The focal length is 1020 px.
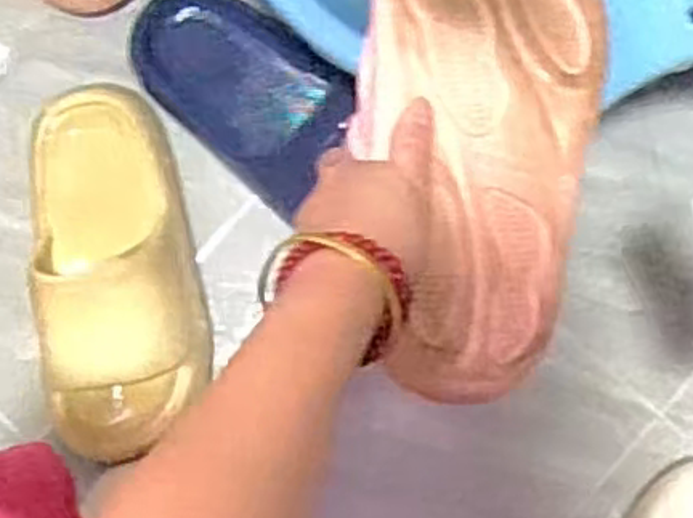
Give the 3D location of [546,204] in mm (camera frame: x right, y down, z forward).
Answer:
(94, -26, 491)

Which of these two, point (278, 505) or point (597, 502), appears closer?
point (278, 505)

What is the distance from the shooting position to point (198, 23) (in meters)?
0.69

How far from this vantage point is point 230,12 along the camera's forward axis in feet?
2.28

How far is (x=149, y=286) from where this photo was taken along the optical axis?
25.98 inches

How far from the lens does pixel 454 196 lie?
0.48 meters

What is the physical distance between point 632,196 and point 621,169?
0.067 feet

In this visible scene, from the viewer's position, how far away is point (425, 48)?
0.49 m

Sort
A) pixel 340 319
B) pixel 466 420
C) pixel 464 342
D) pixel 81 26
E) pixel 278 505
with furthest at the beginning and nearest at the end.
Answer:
1. pixel 81 26
2. pixel 466 420
3. pixel 464 342
4. pixel 340 319
5. pixel 278 505

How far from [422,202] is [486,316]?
60 millimetres

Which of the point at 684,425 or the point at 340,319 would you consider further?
the point at 684,425

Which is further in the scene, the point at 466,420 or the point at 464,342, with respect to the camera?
the point at 466,420

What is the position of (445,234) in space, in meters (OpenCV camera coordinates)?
(0.044, -0.011, 0.469)

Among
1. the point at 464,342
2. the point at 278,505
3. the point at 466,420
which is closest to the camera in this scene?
the point at 278,505

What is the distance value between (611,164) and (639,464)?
8.21 inches

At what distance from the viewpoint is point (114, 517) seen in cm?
28.8

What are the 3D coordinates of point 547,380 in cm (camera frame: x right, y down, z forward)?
(13.8, 8.4, 71.6)

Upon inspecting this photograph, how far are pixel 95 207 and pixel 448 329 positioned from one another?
332 mm

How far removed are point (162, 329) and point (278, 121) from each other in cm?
16.9

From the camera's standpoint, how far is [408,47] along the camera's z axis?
49.1 centimetres

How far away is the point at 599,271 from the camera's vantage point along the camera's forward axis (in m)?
0.72

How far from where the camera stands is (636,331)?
0.72 meters

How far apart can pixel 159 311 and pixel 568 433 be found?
293mm
